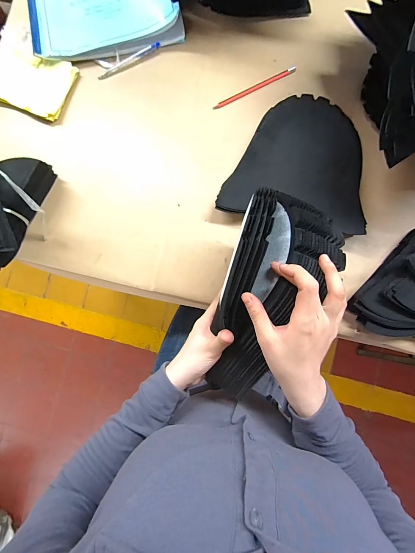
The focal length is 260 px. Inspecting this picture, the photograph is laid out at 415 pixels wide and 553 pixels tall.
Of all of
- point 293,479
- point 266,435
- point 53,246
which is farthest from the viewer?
point 53,246

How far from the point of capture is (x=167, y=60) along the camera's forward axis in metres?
0.521

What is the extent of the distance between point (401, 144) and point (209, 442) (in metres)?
0.489

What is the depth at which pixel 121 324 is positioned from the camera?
121.7cm

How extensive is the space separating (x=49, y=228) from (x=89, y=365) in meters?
0.897

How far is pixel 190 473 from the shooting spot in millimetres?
222

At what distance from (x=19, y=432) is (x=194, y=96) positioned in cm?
151.2

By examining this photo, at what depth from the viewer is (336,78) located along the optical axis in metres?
0.507

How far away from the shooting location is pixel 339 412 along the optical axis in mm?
324

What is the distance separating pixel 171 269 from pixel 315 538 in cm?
39.4

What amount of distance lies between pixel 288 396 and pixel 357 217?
333 mm

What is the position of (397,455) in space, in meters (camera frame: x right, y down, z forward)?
(0.845, 0.798, 1.175)

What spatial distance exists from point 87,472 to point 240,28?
79.5 centimetres

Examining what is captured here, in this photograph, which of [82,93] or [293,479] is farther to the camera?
[82,93]

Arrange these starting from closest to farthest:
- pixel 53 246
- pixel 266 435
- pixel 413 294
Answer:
1. pixel 266 435
2. pixel 413 294
3. pixel 53 246

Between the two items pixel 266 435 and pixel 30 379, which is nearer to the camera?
pixel 266 435

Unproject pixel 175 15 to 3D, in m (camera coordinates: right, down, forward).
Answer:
(-0.059, -0.473, 0.478)

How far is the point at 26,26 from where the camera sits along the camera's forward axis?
20.45 inches

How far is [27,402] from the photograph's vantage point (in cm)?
121.3

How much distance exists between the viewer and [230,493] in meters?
0.216

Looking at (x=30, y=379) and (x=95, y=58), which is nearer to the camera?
(x=95, y=58)

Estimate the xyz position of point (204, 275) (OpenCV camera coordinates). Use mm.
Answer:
(-5, -3, 496)

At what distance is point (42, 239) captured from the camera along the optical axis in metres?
0.500
